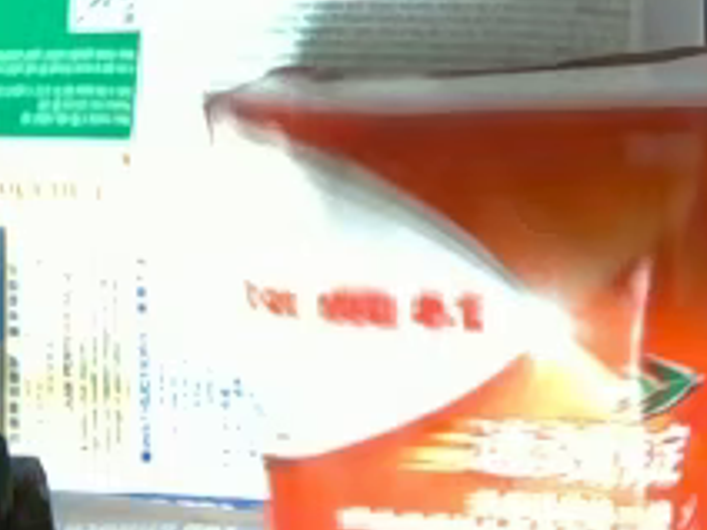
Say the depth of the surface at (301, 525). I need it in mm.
about 177 mm
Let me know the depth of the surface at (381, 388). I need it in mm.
about 159 mm
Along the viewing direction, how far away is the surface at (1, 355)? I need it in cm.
about 22.9 cm
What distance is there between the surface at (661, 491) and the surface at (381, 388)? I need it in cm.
about 4.4 cm
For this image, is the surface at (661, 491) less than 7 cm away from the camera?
nope
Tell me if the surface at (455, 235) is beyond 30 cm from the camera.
nope
